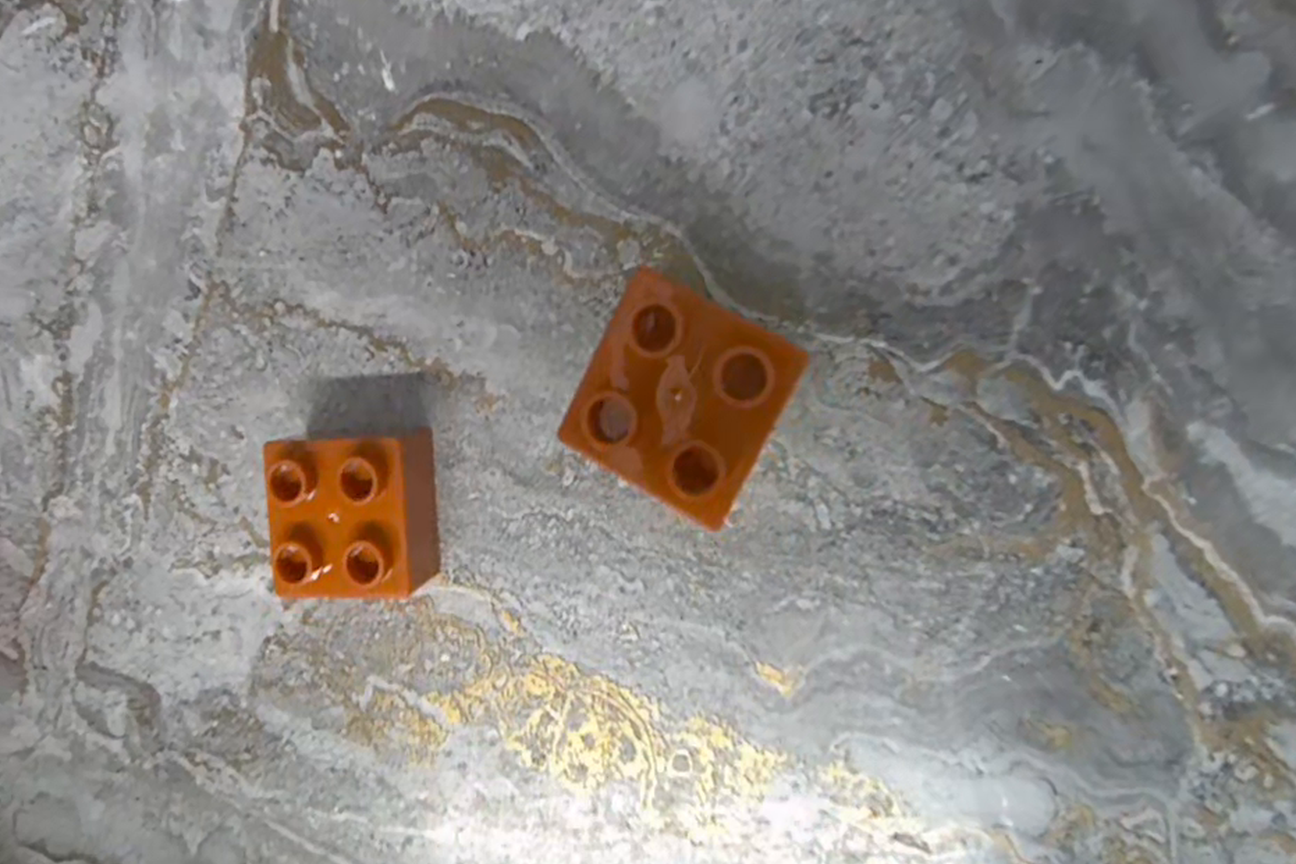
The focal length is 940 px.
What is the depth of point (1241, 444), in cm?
16.9
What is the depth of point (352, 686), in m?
0.220
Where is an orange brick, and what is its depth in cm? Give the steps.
Pixel: (688, 387)
Endpoints: (635, 484), (726, 309)
Span in pixels = √((726 − 635)² + (484 − 309)²) = 197 px
True span ≈ 3.1 cm
Depth = focal length × true span / span in pixels = 940 × 3.1 / 197 = 14.8 cm
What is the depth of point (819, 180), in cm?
18.3
